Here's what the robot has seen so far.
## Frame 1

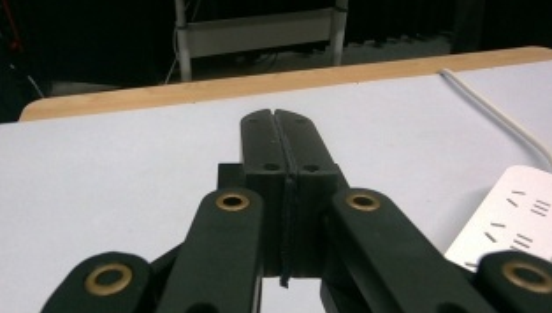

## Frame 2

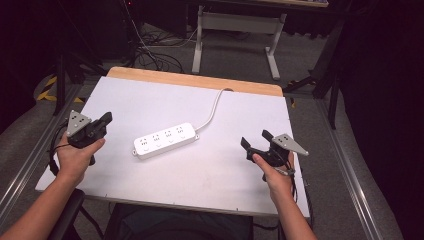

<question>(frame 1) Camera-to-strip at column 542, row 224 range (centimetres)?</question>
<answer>24.2 centimeters.</answer>
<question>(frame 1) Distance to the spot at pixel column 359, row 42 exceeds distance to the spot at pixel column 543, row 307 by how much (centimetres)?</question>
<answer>Around 247.7 centimeters, I think.</answer>
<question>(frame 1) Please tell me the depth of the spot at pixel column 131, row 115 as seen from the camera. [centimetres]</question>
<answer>Roughly 39.8 centimeters from the viewpoint.</answer>
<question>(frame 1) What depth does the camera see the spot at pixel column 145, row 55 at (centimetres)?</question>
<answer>Around 175.3 centimeters.</answer>
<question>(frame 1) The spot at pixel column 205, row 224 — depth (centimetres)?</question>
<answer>About 6.9 centimeters.</answer>
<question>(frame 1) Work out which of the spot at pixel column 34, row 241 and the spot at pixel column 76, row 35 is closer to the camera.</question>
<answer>The spot at pixel column 34, row 241 is closer.</answer>
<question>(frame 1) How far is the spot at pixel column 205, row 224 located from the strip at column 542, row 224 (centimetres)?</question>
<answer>About 24.6 centimeters, straight-line.</answer>
